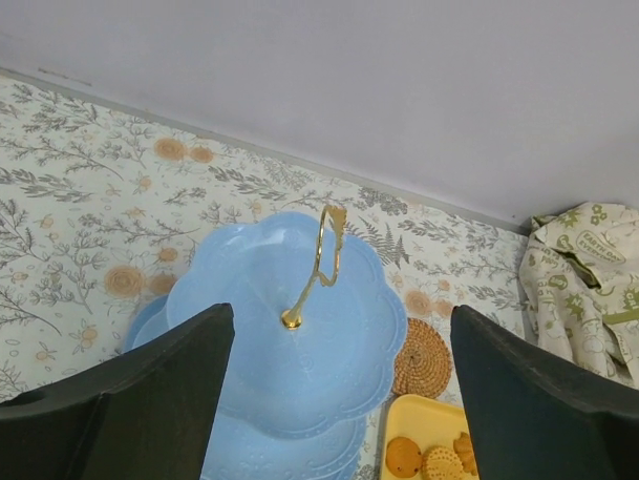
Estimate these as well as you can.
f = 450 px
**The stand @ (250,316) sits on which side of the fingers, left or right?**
left

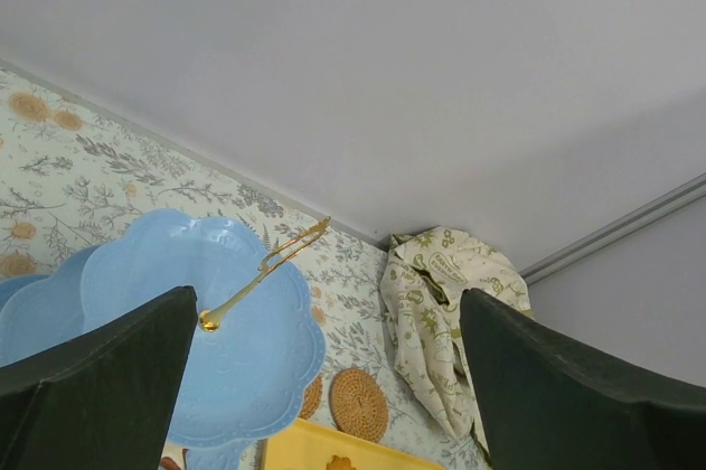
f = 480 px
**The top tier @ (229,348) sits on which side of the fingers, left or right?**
left

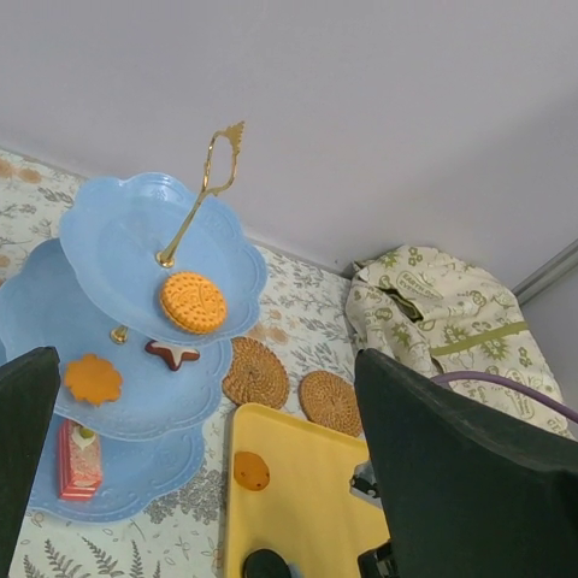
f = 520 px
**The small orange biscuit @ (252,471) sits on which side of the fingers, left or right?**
right

